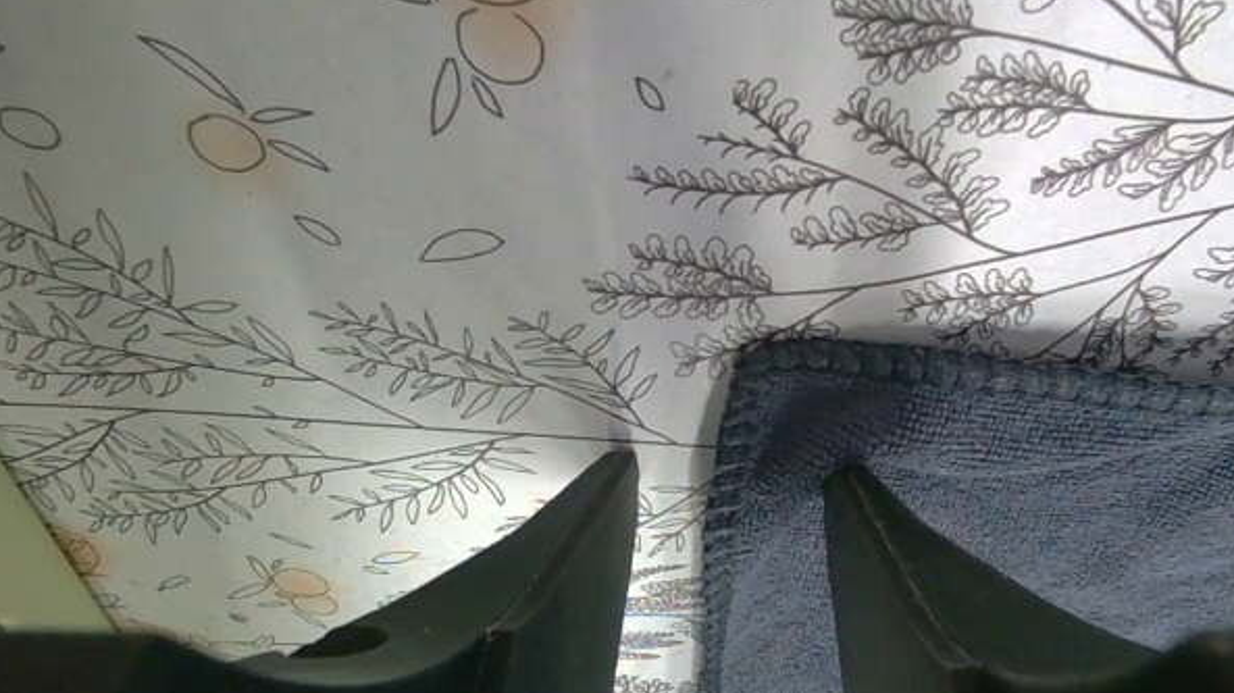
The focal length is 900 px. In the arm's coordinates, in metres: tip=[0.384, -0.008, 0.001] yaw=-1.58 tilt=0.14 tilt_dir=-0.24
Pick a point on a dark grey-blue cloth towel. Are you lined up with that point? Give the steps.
Dark grey-blue cloth towel: pixel (1185, 508)
Where the gripper would land: (730, 467)
Gap right in the image ≈ 0.081 m
Gap up in the image ≈ -0.012 m
Image right, in the arm's axes = (cos(yaw), sin(yaw)) = (cos(-1.58), sin(-1.58)) = (-0.009, -1.000)
Image up, in the arm's axes = (-sin(yaw), cos(yaw)) = (1.000, -0.009)
Move = gap right × image right + gap up × image up = 0.081 × (-0.009, -1.000) + (-0.012) × (1.000, -0.009) = (-0.013, -0.081) m
Goal = tip + move = (0.384, -0.008) + (-0.013, -0.081) = (0.371, -0.089) m
Length of the move = √((-0.013)² + (-0.081)²) = 0.082 m
Lined up (within 0.02 m)? 0.082 ≥ 0.02, so no
